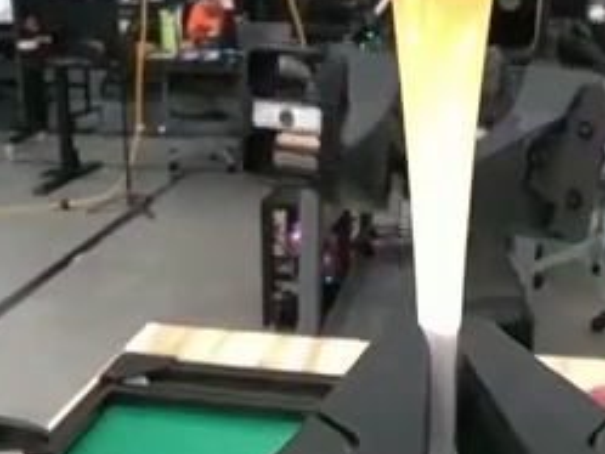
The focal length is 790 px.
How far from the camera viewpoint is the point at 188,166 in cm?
491.1

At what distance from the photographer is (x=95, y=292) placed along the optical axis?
3.14 m

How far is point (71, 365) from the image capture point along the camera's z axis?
8.547 ft

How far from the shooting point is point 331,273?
248.1cm

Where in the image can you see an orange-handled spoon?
[448, 40]

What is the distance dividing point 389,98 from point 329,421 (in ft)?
0.73

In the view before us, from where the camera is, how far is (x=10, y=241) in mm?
3721

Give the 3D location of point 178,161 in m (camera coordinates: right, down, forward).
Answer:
(-0.744, -0.402, 4.902)

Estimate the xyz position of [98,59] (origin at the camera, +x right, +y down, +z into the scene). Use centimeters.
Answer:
(-103.0, -85.6, 410.4)

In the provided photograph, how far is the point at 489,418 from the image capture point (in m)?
0.08

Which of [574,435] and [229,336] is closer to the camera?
[574,435]

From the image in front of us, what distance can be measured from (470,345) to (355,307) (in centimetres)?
247.5

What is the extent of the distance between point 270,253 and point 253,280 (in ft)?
1.70

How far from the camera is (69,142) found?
4696mm

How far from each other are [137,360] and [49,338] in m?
2.06

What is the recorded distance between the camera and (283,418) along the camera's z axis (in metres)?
0.76
